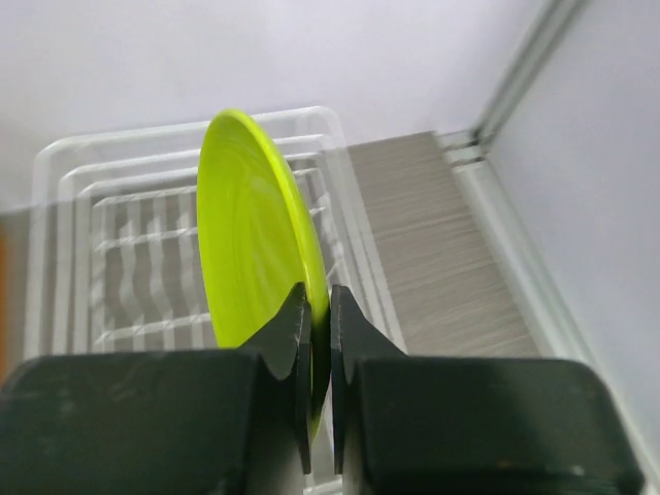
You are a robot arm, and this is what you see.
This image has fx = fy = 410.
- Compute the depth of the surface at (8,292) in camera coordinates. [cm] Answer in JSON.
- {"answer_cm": 45.5}
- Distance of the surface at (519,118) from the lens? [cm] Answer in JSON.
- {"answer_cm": 56.5}
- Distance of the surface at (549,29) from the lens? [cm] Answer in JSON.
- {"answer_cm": 46.5}
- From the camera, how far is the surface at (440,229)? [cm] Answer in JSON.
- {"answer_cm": 54.0}
